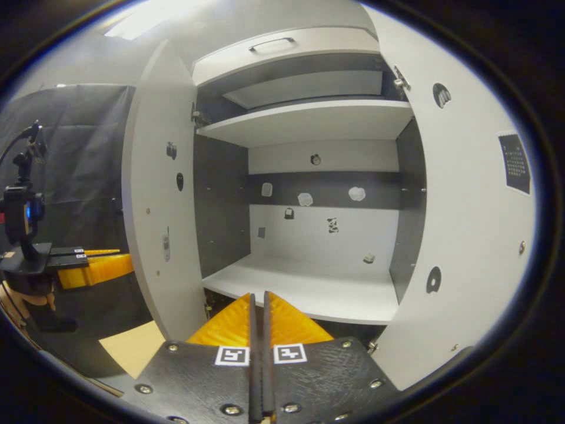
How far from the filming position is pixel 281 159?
63.7 cm

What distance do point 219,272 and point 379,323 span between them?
1.597 ft

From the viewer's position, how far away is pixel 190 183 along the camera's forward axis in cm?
43.2

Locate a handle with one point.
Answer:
(272,40)

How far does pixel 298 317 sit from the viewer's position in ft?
0.340

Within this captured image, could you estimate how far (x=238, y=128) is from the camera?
0.446 metres

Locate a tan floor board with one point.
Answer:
(133, 347)

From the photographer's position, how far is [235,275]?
0.530 metres

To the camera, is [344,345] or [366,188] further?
[366,188]

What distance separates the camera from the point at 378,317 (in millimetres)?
299

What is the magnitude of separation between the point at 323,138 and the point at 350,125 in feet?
0.455

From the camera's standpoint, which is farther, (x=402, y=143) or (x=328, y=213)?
(x=328, y=213)

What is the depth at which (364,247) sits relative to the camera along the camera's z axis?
553mm

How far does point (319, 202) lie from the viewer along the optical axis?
603 mm

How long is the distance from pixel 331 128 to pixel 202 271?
58.4cm

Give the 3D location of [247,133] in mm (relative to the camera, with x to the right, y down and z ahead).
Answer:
(-95, -261, 499)

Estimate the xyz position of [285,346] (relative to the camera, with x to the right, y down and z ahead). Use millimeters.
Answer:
(4, 71, 67)

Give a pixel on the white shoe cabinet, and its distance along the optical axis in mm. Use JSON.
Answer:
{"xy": [310, 121], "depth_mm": 400}

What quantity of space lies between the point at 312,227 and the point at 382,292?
1.078 feet

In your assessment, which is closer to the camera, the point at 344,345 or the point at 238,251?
the point at 344,345
